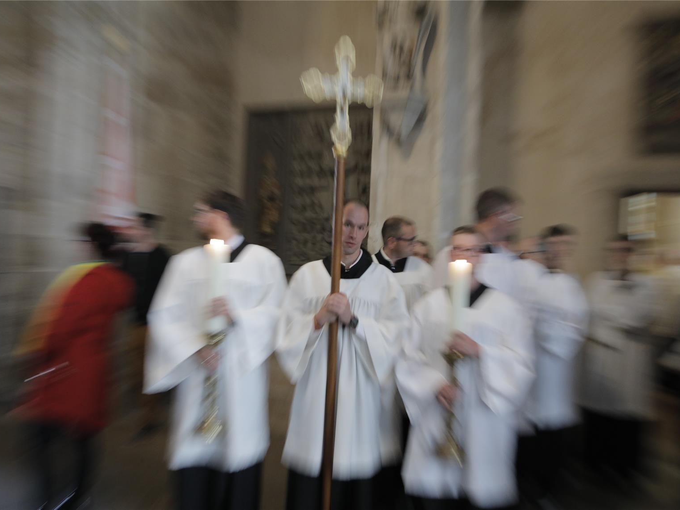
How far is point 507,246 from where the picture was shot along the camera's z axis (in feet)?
8.93

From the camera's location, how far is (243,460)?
197 centimetres

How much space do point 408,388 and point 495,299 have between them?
23.3 inches

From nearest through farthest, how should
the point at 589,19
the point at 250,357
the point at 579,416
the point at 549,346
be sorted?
1. the point at 250,357
2. the point at 549,346
3. the point at 579,416
4. the point at 589,19

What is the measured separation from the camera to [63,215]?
13.3 ft

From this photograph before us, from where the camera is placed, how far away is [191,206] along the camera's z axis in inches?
237

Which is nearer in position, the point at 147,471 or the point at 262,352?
the point at 262,352

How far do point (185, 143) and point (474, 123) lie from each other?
4.19 m

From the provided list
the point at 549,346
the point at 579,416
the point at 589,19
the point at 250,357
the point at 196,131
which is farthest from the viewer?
the point at 196,131

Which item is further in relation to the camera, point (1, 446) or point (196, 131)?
point (196, 131)

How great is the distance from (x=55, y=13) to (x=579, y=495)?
6263 millimetres

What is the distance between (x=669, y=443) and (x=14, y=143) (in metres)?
6.68

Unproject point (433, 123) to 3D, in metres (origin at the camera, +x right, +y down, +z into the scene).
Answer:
(0.96, -1.35, 3.96)

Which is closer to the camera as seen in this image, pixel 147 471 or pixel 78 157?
pixel 147 471

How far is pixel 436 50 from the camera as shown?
3.96 m

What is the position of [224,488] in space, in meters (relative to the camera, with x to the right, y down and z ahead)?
(-0.60, 1.21, 2.03)

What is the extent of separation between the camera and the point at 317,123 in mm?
6630

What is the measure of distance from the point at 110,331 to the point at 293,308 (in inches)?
43.7

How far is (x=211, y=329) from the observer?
6.09 ft

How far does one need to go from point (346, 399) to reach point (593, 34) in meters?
4.50

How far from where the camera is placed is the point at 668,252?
3.69 meters

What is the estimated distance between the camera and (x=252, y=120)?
694 centimetres

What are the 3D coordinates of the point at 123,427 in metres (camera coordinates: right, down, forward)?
(-1.94, 1.54, 3.56)
